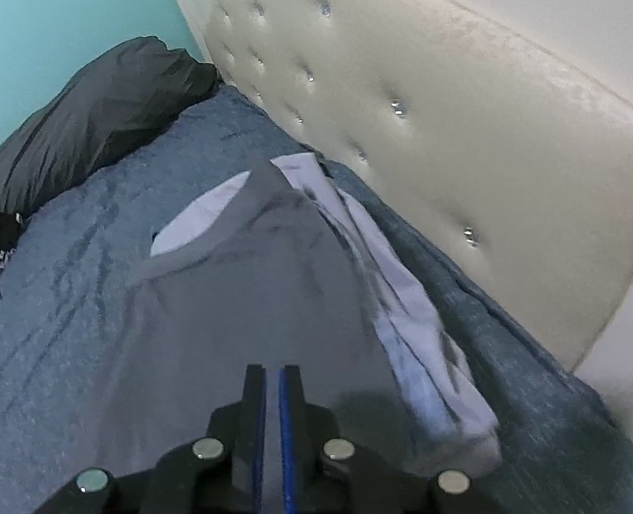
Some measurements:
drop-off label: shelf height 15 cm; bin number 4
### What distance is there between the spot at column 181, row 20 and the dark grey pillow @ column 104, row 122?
About 48.1 centimetres.

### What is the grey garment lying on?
The bed

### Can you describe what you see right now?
I see a bed with a blue-grey sheet, a dark pillow, grey and pale lavender clothing laid on it, and a cream tufted headboard, with my gripper at the bottom of the view.

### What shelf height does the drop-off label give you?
15 cm

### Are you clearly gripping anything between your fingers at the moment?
No, nothing clearly gripped

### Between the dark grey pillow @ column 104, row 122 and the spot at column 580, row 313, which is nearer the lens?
The spot at column 580, row 313.

